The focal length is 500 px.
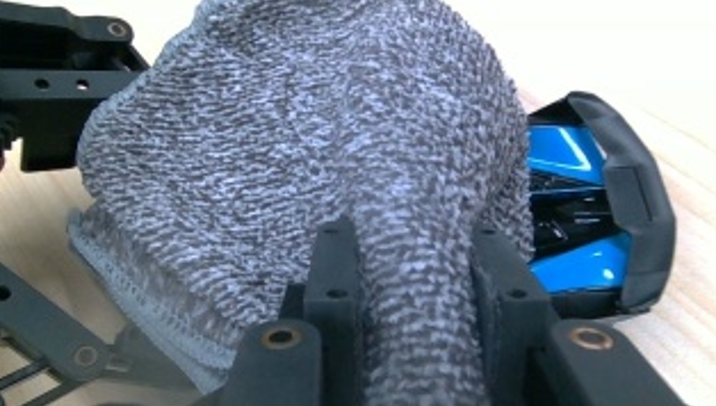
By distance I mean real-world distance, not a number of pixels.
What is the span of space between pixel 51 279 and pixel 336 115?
133mm

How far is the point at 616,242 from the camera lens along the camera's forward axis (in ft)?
0.42

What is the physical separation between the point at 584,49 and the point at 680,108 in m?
0.04

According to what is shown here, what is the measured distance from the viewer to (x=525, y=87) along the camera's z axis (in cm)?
19.5

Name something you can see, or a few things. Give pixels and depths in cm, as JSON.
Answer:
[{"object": "grey cloth", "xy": [313, 137], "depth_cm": 12.7}]

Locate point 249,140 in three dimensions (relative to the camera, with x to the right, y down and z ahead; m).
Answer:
(-0.029, -0.016, 0.132)

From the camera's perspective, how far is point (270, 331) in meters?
0.07

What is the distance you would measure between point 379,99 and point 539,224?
0.06 meters

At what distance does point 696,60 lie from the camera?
18.9cm

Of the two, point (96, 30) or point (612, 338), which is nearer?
point (612, 338)

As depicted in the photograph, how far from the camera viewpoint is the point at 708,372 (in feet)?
0.44

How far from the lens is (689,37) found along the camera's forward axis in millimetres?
195

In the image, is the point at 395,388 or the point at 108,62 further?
the point at 108,62

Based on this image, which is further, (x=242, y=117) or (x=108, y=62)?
(x=108, y=62)

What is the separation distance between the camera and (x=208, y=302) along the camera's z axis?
0.10 meters

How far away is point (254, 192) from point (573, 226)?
0.09 m

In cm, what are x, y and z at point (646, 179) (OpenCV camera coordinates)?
(7.7, -0.6, 13.2)

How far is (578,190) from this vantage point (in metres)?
0.14
